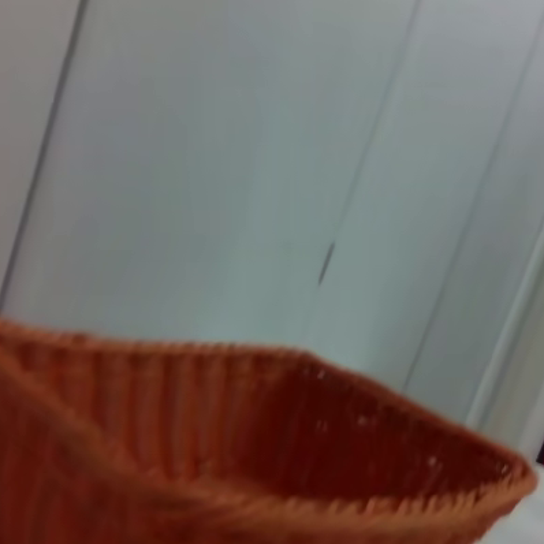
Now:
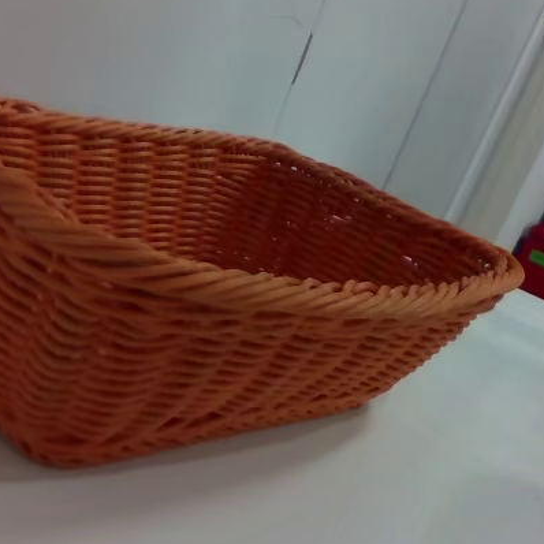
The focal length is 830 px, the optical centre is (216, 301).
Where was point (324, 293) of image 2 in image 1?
[349, 515]
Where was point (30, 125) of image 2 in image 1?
[87, 353]
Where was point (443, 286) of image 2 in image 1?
[461, 496]
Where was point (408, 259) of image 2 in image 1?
[430, 460]
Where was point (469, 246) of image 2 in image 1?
[486, 451]
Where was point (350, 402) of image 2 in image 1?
out of view
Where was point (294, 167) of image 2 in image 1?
[321, 374]
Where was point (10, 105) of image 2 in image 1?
[70, 339]
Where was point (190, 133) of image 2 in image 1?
[226, 347]
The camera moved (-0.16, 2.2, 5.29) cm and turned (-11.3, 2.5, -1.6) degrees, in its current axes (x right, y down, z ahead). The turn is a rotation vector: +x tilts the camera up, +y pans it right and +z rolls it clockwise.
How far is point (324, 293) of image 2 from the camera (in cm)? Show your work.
Same point in image 1: (349, 515)
Lens distortion: small
Corrected for the turn = (349, 515) rotated by (11.3, -2.5, 1.6) degrees = (305, 349)
Disparity in y = 349 − 293 = 56 px
Pixels from centre = 349 − 301 = 48 px
Depth = (focal length × move down − pixels from centre × move ahead) ÷ disparity = (830 × 2.2 − 48 × 5.29) ÷ 56 = (1826 − 253.92) ÷ 56 = 1572.08 ÷ 56 = 28.1 cm
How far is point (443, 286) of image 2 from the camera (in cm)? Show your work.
Same point in image 1: (461, 496)
Lens distortion: small
Corrected for the turn = (461, 496) rotated by (11.3, -2.5, 1.6) degrees = (413, 334)
Disparity in y = 334 − 286 = 48 px
Pixels from centre = 334 − 301 = 33 px
Depth = (focal length × move down − pixels from centre × move ahead) ÷ disparity = (830 × 2.2 − 33 × 5.29) ÷ 48 = (1826 − 174.57) ÷ 48 = 1651.43 ÷ 48 = 34.4 cm
